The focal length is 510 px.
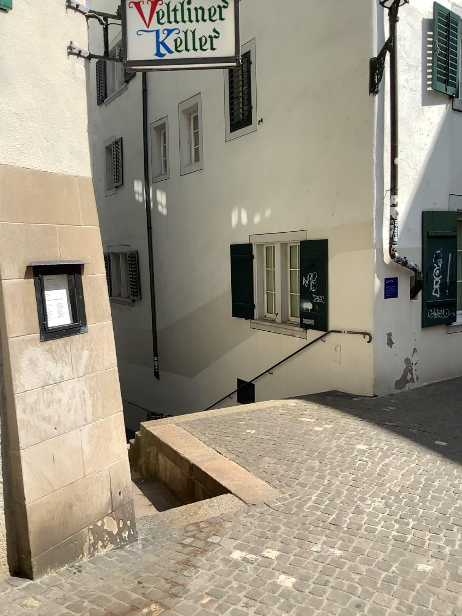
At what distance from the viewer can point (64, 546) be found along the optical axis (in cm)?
299

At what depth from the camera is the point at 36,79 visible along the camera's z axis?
2.84 meters

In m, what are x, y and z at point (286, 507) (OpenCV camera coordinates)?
(0.41, 1.50, 3.83)

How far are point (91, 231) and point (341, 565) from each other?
2.52 m

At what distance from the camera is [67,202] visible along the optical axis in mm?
3045

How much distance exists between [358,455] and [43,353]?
123 inches

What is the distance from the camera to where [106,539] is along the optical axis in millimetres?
3189

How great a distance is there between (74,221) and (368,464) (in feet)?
10.5

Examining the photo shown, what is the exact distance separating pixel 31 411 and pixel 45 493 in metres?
0.48

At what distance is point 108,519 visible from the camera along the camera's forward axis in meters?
3.23

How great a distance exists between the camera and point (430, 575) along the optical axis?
2.94 metres

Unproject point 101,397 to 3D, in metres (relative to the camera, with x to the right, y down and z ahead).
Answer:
(-0.82, 0.57, 3.22)

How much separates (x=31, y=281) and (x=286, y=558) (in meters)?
2.21

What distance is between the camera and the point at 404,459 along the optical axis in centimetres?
459

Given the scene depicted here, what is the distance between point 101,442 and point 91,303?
875mm

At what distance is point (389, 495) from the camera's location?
391cm

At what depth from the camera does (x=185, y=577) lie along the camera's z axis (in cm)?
290

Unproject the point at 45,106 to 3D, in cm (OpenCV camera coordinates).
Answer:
(-105, -113, 290)
